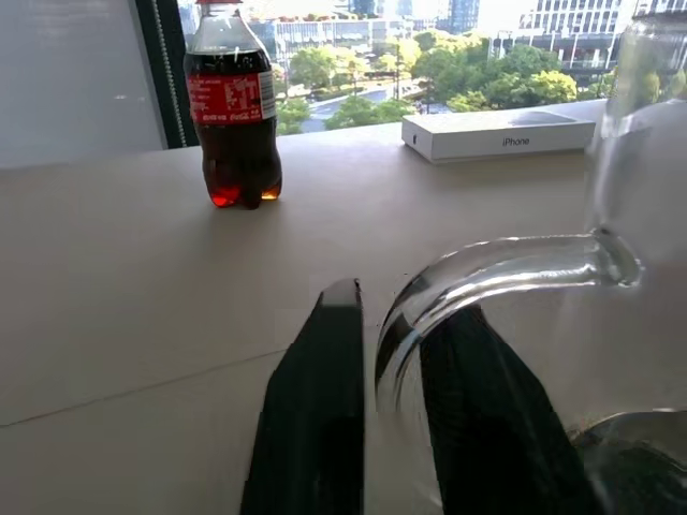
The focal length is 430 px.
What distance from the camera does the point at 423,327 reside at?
0.250ft

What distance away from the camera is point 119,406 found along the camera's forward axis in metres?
0.152

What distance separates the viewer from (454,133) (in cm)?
43.8

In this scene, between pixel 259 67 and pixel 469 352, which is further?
pixel 259 67

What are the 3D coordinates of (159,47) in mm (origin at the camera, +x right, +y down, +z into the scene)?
(-275, -312, 626)

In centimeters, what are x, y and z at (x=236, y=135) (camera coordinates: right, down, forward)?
(-8.1, -9.1, 31.6)

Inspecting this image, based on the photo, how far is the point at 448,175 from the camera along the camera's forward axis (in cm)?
41.0

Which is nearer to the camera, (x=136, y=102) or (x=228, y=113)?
(x=228, y=113)

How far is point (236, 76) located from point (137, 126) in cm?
44.4

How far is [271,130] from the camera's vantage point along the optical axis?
1.086 feet

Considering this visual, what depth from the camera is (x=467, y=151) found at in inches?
17.83

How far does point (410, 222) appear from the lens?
1.007ft

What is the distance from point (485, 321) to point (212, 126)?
29.0 centimetres

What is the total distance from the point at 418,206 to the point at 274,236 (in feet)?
0.389

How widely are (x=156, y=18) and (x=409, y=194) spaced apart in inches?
19.78

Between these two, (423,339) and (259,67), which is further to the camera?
(259,67)

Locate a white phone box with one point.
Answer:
[499, 134]

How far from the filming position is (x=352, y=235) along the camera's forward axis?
0.290 metres
